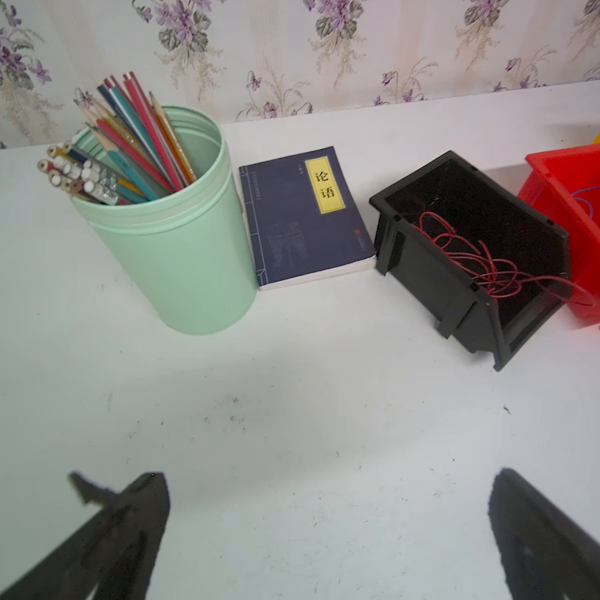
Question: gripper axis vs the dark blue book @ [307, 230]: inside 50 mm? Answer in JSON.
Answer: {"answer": true}

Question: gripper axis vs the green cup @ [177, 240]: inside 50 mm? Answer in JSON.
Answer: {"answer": false}

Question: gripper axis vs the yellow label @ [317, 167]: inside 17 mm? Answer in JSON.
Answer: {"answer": false}

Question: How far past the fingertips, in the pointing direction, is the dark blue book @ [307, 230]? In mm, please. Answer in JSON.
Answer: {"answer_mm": 315}

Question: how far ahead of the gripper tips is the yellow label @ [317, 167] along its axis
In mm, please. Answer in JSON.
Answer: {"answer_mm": 401}

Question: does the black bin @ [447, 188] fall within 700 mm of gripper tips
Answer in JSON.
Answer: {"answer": true}

